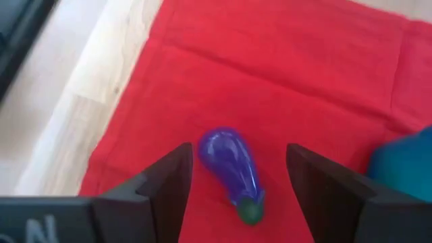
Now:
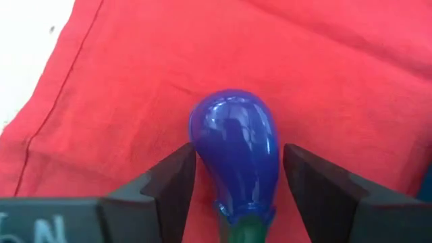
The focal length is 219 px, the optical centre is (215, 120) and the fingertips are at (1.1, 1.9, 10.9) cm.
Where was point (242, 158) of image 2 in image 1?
[233, 168]
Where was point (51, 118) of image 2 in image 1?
[118, 145]
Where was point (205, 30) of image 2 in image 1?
[211, 88]
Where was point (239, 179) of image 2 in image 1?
[233, 180]
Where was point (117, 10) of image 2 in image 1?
[157, 76]
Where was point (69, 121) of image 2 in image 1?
[128, 146]
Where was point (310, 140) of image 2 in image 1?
[280, 156]
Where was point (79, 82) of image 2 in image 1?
[134, 122]
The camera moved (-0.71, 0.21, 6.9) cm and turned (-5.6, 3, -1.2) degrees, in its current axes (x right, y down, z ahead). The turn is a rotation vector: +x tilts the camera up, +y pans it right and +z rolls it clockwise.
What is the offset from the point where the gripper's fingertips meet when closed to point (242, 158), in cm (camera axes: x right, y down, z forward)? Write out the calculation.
Match in image 1: (233, 168)
Lens distortion: small
Without the rotation = (233, 168) rotated by (5.6, -3, 1.2) degrees = (221, 146)
Disparity in x = 221 - 242 = -21 px
Pixels from centre = 221 - 215 = 6 px
Depth = (focal length × move right - pixels from centre × move ahead) / disparity = (219 × (-0.71) - 6 × 6.9) / (-21) = (-155.49 - 41.4) / (-21) = -196.89 / (-21) = 9.4 cm
Right of the camera = (x - centre x) × depth / focal length = (242 - 215) × 9.4 / 219 = 1.2 cm
Down from the camera = (y - centre y) × depth / focal length = (158 - 120) × 9.4 / 219 = 1.6 cm
Offset = (right, down, depth) - fingertips = (1.2, 1.6, 9.4) - (1.1, 1.9, 10.9) = (0.1, -0.3, -1.5) cm
Between the fingers? yes
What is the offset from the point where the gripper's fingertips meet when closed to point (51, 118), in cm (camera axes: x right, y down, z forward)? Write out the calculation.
Match in image 1: (118, 145)
Lens distortion: small
Without the rotation = (118, 145) rotated by (5.6, -3, 1.2) degrees = (104, 122)
Disparity in x = 104 - 51 = 53 px
Pixels from centre = 104 - 215 = -111 px
Depth = (focal length × move right - pixels from centre × move ahead) / disparity = (219 × (-0.71) - (-111) × 6.9) / 53 = (-155.49 - (-765.9)) / 53 = 610.41 / 53 = 11.5 cm
Right of the camera = (x - centre x) × depth / focal length = (51 - 215) × 11.5 / 219 = -8.6 cm
Down from the camera = (y - centre y) × depth / focal length = (118 - 120) × 11.5 / 219 = -0.1 cm
Offset = (right, down, depth) - fingertips = (-8.6, -0.1, 11.5) - (1.1, 1.9, 10.9) = (-9.7, -2.0, 0.6) cm
Between the fingers? no
